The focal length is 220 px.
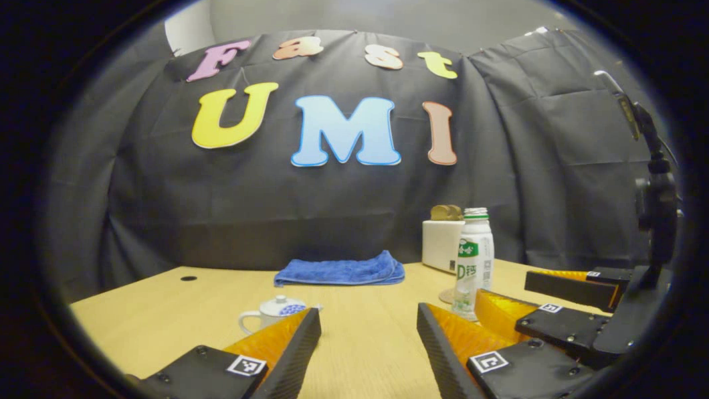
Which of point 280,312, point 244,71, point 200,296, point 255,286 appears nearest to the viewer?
point 280,312

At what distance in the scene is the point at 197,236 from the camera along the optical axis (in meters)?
0.618

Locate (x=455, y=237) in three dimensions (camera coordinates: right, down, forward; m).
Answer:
(0.276, 0.115, 0.525)

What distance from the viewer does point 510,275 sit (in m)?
0.445

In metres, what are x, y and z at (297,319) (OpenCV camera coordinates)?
(-0.039, 0.088, 0.115)

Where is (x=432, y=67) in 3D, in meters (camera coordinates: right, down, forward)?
(0.407, -0.832, 0.894)

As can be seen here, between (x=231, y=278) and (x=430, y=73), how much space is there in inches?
52.69

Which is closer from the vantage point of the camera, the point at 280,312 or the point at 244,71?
the point at 280,312

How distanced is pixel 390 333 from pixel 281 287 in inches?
13.82

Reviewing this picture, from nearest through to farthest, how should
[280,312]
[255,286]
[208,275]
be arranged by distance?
[280,312]
[255,286]
[208,275]

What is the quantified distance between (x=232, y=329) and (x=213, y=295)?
0.203 m

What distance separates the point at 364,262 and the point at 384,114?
633 millimetres

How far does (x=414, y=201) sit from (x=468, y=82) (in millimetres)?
895

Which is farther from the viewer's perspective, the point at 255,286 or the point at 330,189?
the point at 330,189

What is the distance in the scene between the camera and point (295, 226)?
677 mm

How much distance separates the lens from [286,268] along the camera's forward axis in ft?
2.174

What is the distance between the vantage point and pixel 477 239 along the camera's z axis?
279 mm

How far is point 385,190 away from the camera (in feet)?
2.415

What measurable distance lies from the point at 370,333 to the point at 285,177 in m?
0.586

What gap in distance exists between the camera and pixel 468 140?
0.847 metres

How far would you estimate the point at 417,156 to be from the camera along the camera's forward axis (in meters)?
0.782

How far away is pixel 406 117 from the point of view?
80.2cm

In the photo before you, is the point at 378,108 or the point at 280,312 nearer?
the point at 280,312
